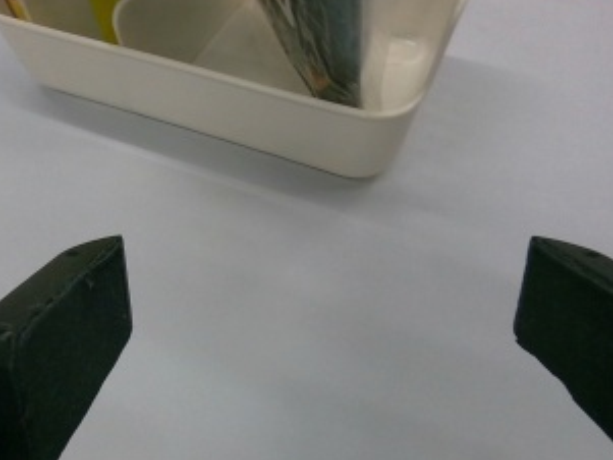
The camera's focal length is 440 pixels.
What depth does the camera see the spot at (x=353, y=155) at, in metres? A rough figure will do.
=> 0.20 metres
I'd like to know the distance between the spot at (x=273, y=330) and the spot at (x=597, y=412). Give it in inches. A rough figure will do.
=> 5 inches
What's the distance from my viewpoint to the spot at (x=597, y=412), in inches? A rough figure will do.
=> 3 inches
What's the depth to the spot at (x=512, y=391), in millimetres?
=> 166 millimetres
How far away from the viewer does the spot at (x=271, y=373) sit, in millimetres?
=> 164 millimetres
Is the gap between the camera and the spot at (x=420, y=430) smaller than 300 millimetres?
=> yes
